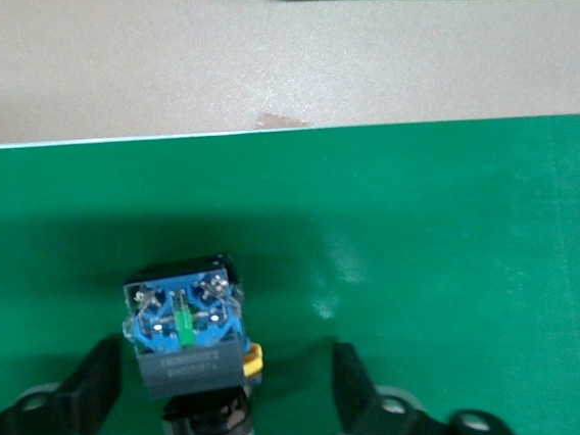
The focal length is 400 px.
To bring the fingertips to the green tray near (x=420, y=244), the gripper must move 0.071 m to the right, 0.049 m up and 0.015 m back.
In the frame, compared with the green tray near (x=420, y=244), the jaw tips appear lower.
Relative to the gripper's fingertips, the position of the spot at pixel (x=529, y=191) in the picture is higher.
